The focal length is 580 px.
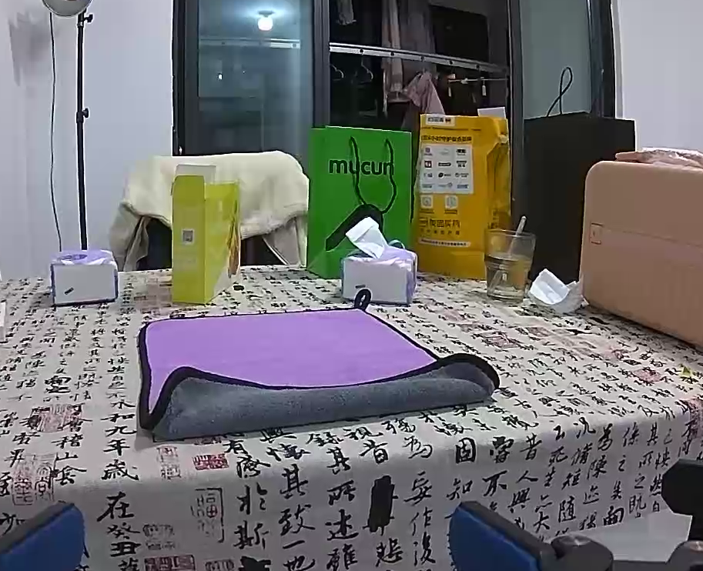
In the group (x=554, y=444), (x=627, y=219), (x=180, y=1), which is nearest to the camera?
(x=554, y=444)

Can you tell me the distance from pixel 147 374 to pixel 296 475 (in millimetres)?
211

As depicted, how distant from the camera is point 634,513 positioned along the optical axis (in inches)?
18.62

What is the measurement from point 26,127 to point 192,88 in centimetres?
73.8

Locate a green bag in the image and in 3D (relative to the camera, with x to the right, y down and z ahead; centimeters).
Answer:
(360,192), at (1.8, -16.6, 101.2)

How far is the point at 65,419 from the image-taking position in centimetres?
39.6

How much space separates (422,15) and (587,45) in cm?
117.2

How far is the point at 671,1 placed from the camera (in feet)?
9.146

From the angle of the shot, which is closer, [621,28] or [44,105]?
[44,105]

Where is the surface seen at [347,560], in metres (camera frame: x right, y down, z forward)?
(0.001, 0.194, 0.376)

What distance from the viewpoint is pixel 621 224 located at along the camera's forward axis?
2.567 feet

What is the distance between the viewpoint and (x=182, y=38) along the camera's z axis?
2.219m

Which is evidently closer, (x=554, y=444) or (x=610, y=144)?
(x=554, y=444)

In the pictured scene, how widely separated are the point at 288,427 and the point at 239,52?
7.652ft

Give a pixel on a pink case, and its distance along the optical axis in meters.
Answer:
(680, 253), 0.681 meters

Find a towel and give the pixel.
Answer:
(302, 372)

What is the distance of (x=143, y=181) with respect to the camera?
1.661m

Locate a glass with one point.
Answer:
(508, 265)

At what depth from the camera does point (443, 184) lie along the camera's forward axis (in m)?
1.057

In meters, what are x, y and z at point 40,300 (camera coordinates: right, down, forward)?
(-0.482, 0.013, 0.805)

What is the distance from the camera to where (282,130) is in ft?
8.313

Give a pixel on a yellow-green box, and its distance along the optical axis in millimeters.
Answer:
[202, 245], 770 millimeters
